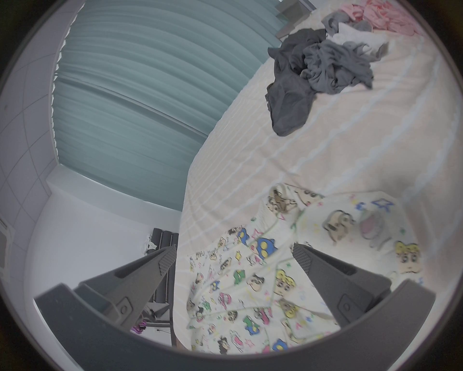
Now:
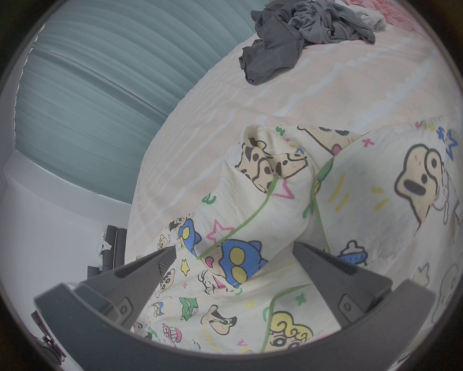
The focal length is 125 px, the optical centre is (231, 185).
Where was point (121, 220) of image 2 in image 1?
[167, 224]
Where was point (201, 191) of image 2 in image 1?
[247, 213]
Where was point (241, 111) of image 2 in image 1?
[270, 160]
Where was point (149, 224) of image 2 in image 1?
[207, 230]
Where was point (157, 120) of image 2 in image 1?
[197, 138]
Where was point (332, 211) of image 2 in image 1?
[300, 230]
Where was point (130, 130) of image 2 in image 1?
[173, 147]
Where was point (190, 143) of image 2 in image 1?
[236, 175]
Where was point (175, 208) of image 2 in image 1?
[229, 221]
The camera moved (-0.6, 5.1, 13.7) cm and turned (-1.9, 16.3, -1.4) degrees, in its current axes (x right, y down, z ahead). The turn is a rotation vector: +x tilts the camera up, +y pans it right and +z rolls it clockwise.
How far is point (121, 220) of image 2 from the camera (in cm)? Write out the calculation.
Match in image 1: (167, 224)
Lens distortion: too large to triangulate
Depth ≈ 152.3 cm
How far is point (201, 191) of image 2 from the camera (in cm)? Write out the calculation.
Match in image 1: (247, 213)
Lens distortion: small
With the camera's turn undone = (247, 213) rotated by (1.9, -16.3, 1.4) degrees = (211, 209)
Disparity in y = 209 - 191 = 18 px
Pixels from centre = 209 - 185 = 24 px
Depth = (focal length · move down - pixels from centre · move ahead) / disparity = (125 · 5.1 - 24 · 13.7) / 18 = (637.5 - 328.8) / 18 = 308.7 / 18 = 17.1 cm
